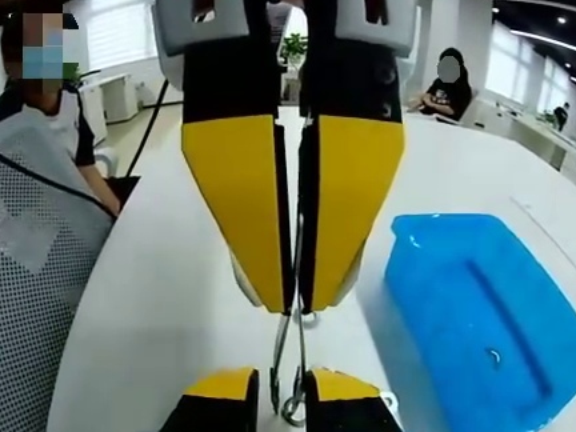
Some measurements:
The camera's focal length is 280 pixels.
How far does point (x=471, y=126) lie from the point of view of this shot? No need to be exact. 338 centimetres
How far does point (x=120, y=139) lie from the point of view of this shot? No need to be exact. 289 centimetres
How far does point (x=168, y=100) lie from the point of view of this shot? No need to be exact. 395 centimetres
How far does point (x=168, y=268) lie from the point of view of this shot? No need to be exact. 21 centimetres
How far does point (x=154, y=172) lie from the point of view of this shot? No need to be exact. 36 centimetres
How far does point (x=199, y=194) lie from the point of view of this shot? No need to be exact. 31 centimetres
